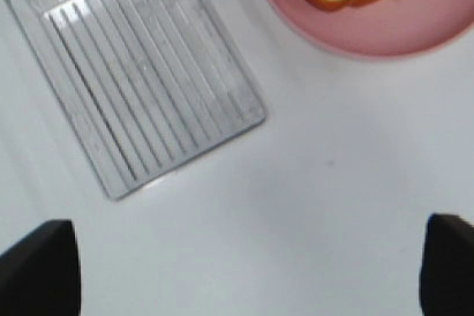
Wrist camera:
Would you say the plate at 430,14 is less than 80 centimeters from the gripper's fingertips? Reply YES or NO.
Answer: YES
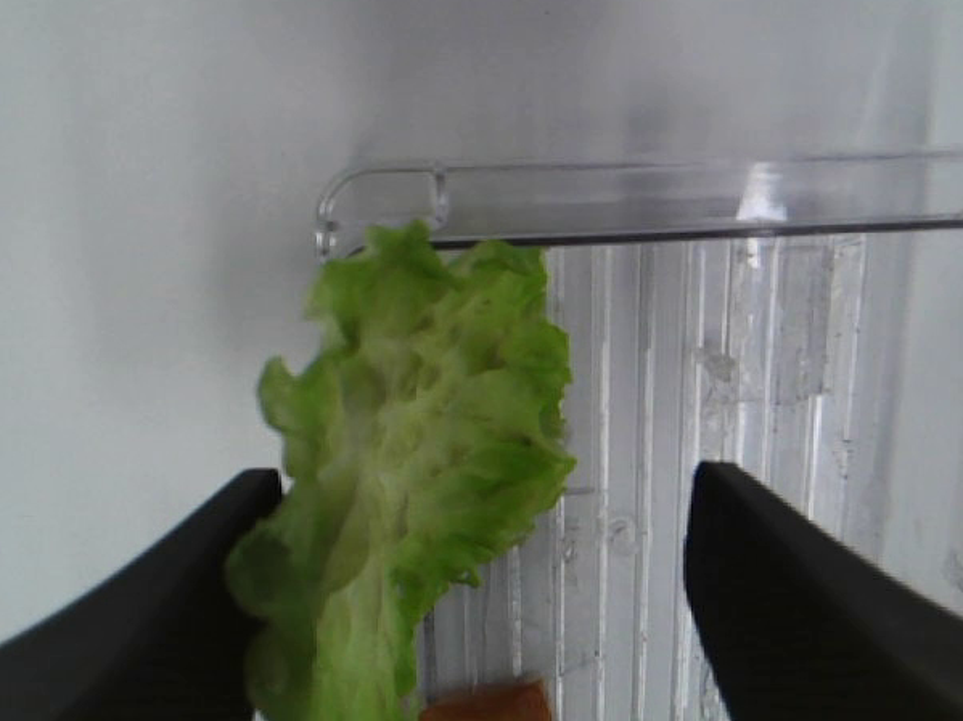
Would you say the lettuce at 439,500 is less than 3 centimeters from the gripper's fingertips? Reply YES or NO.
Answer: NO
